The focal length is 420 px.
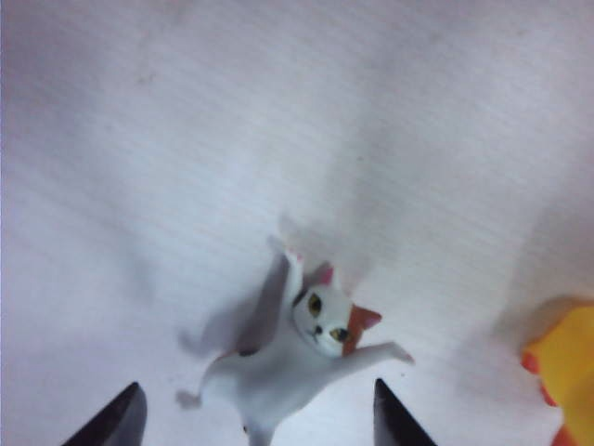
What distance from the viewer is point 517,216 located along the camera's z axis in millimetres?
118

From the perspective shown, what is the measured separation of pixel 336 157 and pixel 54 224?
0.08m

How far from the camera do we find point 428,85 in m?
0.10

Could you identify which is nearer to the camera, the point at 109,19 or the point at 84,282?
the point at 109,19

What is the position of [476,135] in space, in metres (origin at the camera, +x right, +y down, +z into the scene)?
(0.045, -0.022, 0.110)

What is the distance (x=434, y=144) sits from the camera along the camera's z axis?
110 mm

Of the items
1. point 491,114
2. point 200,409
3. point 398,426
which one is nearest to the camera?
point 398,426

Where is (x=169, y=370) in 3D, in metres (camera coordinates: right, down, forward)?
(-0.040, 0.045, 0.128)

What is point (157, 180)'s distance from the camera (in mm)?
109

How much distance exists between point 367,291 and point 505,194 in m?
0.05

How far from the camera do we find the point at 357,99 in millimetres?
105

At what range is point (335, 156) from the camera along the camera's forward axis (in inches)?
4.32

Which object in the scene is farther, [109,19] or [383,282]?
[383,282]

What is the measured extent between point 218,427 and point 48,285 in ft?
0.22

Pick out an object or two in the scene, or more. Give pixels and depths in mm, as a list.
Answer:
- cat [257, 423]: 115 mm

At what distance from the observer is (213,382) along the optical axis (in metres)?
0.12

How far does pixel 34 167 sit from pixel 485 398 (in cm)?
14.9

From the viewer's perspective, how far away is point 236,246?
4.57 inches
